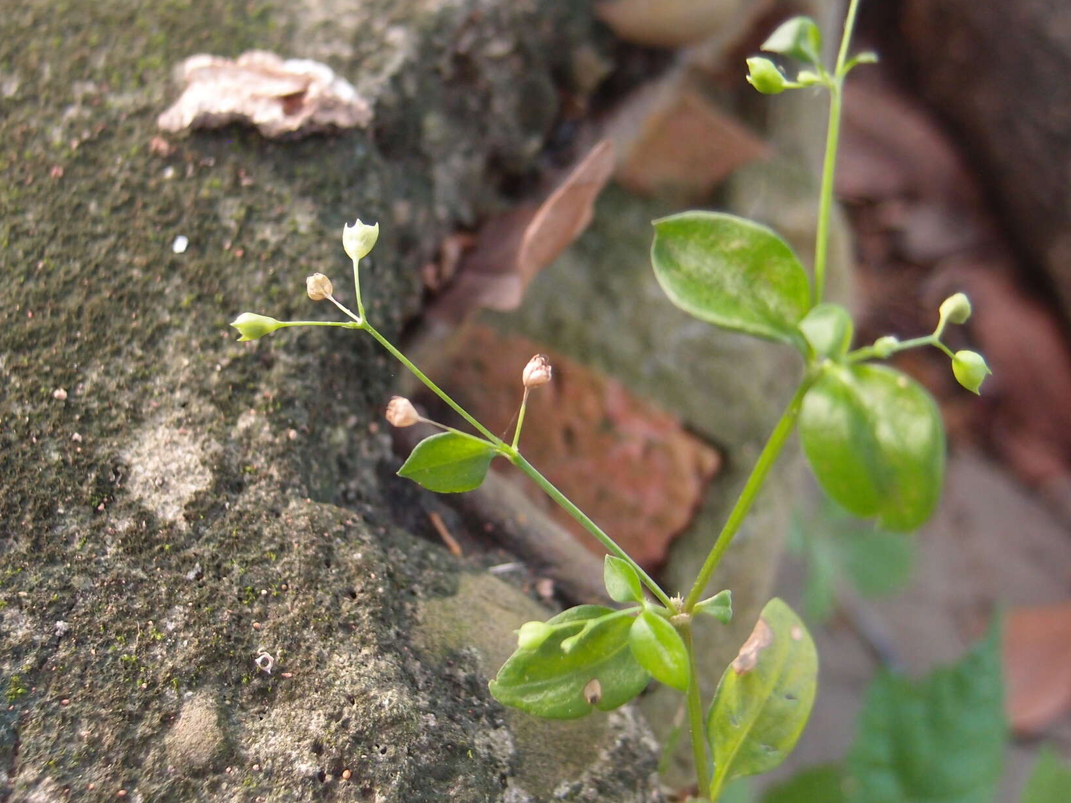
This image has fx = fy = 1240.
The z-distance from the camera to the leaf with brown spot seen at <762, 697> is 13.2cm.
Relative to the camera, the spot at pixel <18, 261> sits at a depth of 14.7cm.
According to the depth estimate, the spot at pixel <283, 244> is 15.5cm from the camera.
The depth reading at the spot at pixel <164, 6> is 16.6cm.
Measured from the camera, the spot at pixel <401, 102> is 17.1cm away.
